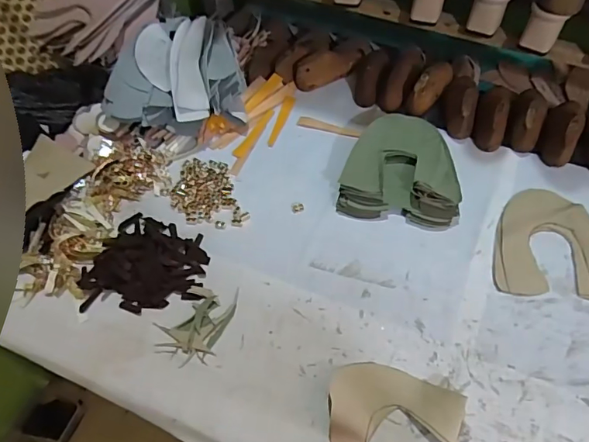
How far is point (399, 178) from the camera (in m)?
0.678
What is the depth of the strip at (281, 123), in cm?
80.8
